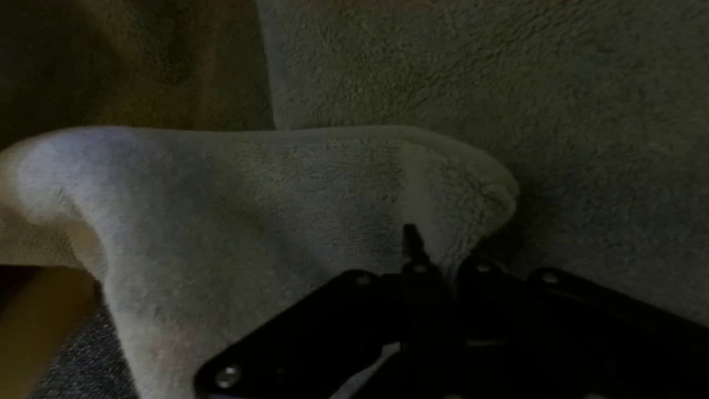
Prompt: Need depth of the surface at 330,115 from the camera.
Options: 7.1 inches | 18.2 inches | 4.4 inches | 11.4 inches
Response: 7.1 inches

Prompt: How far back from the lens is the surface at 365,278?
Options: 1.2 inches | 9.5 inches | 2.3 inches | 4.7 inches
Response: 4.7 inches

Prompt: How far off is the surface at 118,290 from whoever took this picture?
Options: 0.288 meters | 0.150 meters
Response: 0.150 meters

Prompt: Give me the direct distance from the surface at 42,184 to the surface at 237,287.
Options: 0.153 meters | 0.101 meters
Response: 0.101 meters

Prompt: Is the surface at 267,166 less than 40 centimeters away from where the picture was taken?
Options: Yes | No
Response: Yes

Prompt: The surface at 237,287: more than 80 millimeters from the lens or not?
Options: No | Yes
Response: Yes

